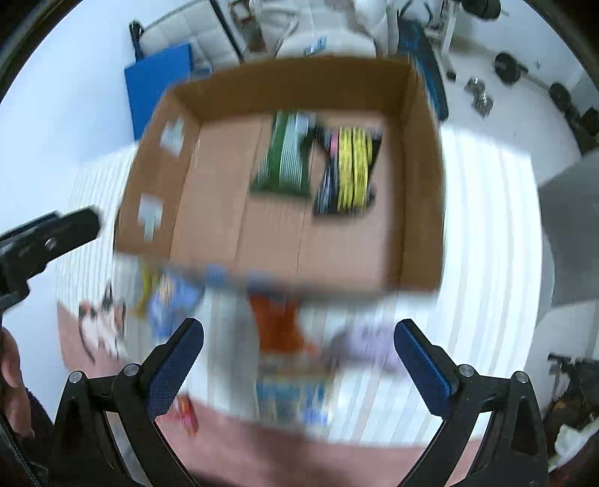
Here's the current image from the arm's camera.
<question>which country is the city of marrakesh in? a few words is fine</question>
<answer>morocco</answer>
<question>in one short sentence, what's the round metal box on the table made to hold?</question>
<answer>the box isn't round or metal, it's a rectangular cardboard one with packets inside.</answer>
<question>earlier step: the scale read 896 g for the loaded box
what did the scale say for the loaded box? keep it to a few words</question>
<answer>896 g</answer>
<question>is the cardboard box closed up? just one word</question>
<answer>no</answer>
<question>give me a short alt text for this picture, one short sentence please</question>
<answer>a robot gripper hovers over a table with a cardboard box and some colourful items.</answer>
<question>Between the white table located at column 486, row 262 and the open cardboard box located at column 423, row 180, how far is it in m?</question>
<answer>About 0.148 m.</answer>
